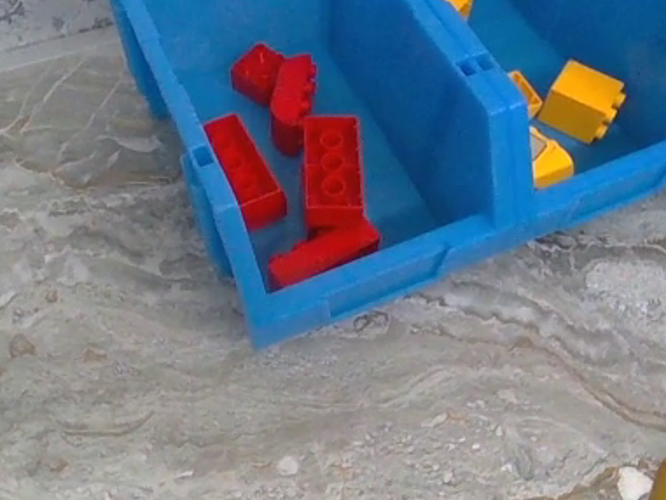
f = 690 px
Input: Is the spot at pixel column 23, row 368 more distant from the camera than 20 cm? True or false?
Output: True
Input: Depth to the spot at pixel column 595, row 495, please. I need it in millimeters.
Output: 359 mm
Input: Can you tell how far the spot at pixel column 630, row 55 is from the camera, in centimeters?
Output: 44.9 cm
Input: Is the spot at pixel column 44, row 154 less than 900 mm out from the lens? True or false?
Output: True
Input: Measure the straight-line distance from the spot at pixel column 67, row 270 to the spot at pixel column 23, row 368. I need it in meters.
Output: 0.064 m
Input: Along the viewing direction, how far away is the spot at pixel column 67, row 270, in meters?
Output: 0.409 m
